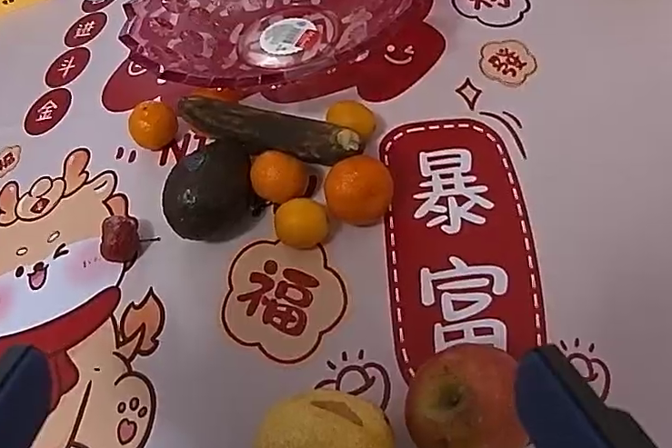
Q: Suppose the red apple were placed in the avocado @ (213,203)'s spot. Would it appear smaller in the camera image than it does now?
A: yes
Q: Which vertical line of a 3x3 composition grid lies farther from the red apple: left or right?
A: left
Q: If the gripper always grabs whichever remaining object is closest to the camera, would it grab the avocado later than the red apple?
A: yes
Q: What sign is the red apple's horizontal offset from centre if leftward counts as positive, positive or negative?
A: negative
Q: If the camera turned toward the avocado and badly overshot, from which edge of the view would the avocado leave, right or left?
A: right
